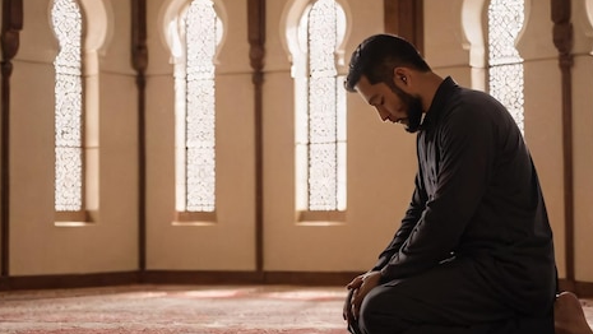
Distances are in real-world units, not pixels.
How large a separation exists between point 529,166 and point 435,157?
450 mm

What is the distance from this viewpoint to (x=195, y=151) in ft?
44.9

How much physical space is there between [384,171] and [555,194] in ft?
6.84

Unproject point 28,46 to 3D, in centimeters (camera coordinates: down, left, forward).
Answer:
(-144, 321, 1252)

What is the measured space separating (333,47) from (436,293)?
8701 mm

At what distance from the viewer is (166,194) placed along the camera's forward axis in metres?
13.5

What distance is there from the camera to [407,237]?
5443 millimetres

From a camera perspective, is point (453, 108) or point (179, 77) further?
point (179, 77)

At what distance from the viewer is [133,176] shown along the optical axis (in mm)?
13454

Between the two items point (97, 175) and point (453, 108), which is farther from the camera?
point (97, 175)

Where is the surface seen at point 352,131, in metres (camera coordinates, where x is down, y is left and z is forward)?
(-0.43, -0.68, 12.74)

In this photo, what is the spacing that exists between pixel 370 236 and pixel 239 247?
68.0 inches

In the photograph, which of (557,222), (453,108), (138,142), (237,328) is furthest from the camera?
(138,142)

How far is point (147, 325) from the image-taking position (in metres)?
7.38

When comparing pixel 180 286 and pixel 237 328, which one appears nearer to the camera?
pixel 237 328

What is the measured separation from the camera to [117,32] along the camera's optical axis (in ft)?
44.1

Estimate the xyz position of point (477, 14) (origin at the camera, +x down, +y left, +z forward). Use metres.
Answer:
(-1.81, -2.15, 12.51)

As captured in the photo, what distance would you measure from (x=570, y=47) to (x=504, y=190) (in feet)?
22.5

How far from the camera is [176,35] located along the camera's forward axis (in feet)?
45.3

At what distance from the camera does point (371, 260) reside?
12.5m

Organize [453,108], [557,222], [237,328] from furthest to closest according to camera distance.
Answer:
[557,222]
[237,328]
[453,108]

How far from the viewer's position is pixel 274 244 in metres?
13.1

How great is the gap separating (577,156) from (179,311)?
4.80 meters
